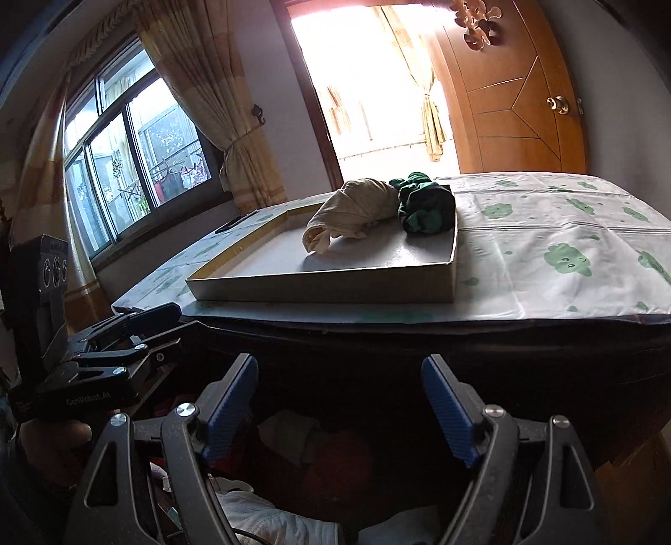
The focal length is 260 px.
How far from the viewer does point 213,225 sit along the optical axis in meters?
1.217

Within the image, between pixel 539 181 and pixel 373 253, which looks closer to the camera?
pixel 373 253

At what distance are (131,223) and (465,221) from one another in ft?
6.328

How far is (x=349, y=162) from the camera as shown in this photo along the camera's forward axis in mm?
2488

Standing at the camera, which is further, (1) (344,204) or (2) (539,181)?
(2) (539,181)

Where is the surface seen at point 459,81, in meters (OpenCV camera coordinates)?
(0.582, -1.018, 0.856)

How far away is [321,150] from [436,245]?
1.109m

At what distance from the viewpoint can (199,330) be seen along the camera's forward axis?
0.144m

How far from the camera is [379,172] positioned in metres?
2.560

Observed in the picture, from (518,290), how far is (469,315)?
46mm

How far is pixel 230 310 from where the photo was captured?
235 millimetres

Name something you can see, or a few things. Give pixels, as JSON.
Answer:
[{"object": "window", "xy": [125, 167]}]

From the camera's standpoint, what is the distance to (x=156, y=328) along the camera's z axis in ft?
0.608

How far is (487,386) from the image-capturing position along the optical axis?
0.453 ft

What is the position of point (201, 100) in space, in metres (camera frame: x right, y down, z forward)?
(-0.666, -0.897, 0.844)

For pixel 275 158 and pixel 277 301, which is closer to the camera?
pixel 277 301

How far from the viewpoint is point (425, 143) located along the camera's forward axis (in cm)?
238.0

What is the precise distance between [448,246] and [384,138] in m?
2.699
